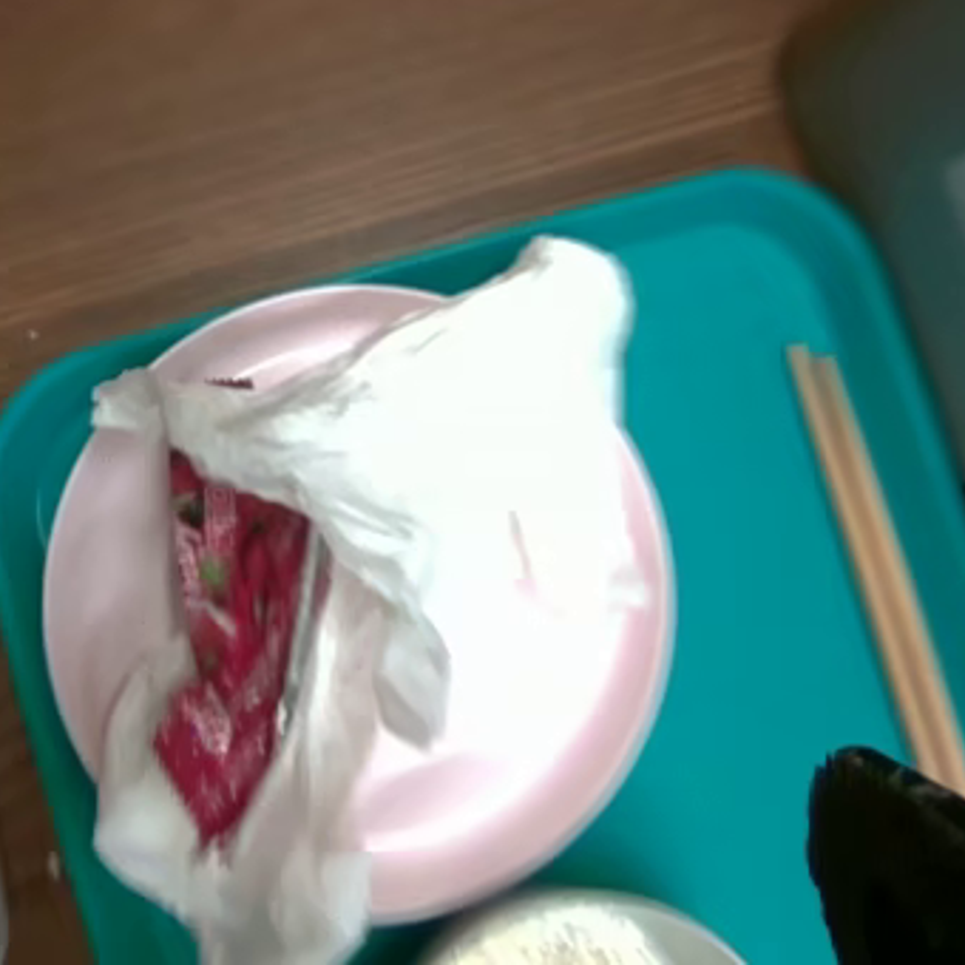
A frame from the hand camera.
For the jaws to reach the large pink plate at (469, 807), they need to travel 3.0 cm to the right, 15.3 cm down and 14.0 cm forward.
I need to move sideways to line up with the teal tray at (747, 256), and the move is 13.1 cm to the right.
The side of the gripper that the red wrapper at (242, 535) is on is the left.
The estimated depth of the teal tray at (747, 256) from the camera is 32.3 cm.
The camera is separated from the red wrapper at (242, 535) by 24.2 cm.
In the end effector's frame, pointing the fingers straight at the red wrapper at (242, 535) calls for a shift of 3.4 cm to the left and 5.2 cm down.
